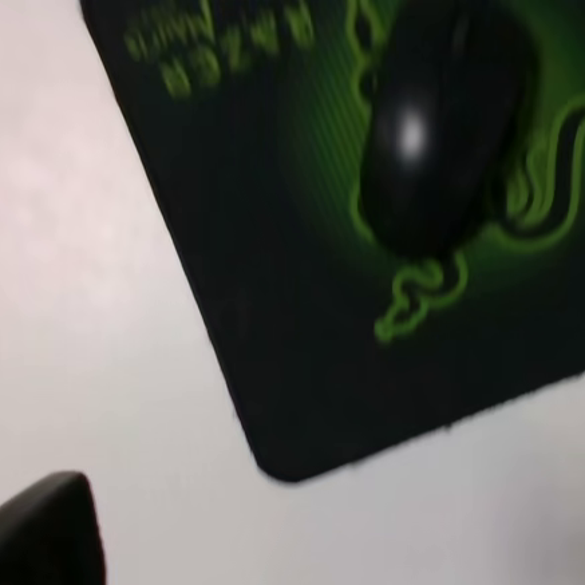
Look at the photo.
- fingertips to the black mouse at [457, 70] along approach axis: 23.7 centimeters.
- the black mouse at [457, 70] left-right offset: Right: 1.9 centimeters.
